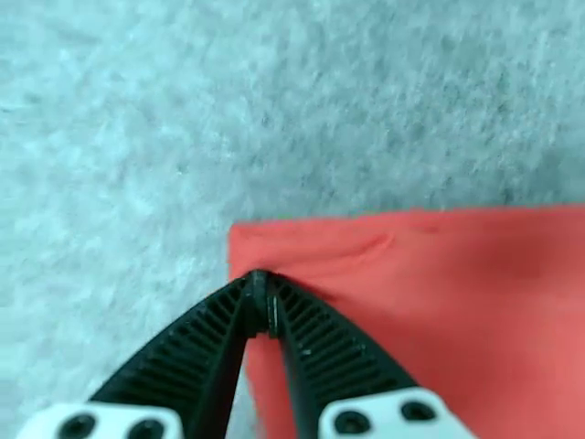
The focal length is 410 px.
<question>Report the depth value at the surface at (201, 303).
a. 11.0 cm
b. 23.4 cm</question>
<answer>a</answer>
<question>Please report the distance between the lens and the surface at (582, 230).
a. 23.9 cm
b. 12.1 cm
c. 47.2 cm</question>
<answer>b</answer>
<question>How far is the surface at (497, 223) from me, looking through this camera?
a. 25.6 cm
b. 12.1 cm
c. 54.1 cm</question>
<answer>b</answer>
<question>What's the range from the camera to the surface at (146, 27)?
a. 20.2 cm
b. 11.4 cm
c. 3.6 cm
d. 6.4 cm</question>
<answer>b</answer>
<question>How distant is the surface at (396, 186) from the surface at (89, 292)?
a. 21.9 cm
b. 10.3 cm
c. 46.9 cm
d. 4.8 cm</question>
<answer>b</answer>
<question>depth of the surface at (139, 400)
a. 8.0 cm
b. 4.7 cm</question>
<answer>a</answer>
